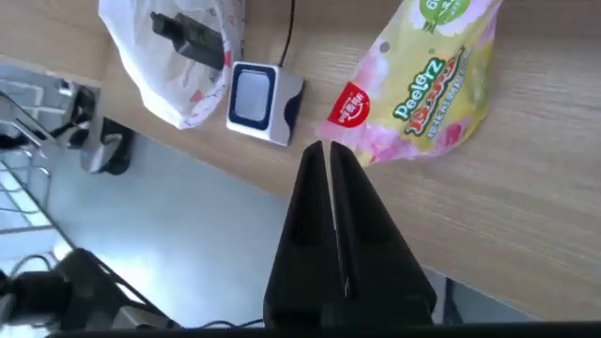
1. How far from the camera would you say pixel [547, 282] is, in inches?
Approx. 11.3 in.
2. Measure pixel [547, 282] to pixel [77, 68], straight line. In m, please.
Approx. 1.010 m.
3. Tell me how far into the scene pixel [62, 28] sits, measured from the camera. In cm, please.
Approx. 72.6 cm.
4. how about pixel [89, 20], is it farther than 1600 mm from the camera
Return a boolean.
False
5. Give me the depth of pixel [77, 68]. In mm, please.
Approx. 781 mm.
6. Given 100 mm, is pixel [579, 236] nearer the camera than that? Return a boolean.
False
